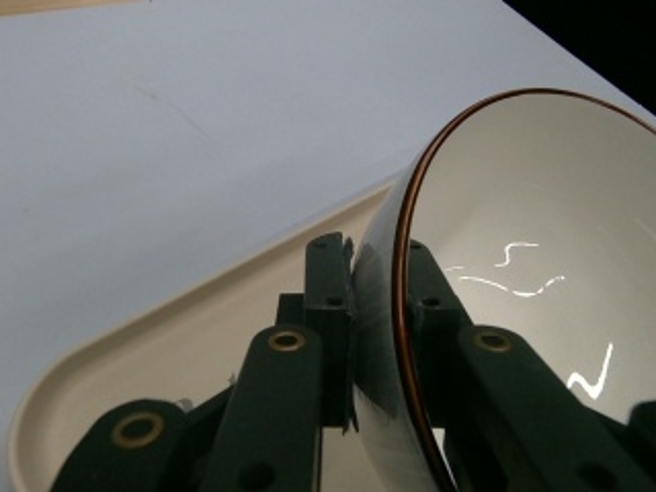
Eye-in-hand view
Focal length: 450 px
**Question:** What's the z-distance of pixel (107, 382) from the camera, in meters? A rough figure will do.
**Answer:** 0.17 meters

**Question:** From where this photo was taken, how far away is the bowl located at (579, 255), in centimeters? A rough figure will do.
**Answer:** 13 centimeters

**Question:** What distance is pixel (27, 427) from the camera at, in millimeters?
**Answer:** 152 millimeters

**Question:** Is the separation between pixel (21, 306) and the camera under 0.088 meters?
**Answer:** no

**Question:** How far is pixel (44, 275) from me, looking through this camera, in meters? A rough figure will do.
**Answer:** 0.19 meters

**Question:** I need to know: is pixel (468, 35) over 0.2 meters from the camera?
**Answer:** yes

